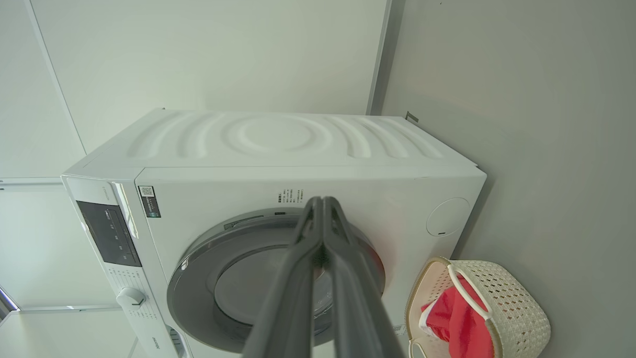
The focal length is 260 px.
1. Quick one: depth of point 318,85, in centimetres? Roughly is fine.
82 centimetres
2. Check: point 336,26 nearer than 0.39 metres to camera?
no
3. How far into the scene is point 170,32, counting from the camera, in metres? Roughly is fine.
0.68 metres
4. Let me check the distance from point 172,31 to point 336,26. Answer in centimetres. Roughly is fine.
45 centimetres
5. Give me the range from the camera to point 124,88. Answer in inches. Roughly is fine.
28 inches
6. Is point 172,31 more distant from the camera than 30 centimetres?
yes
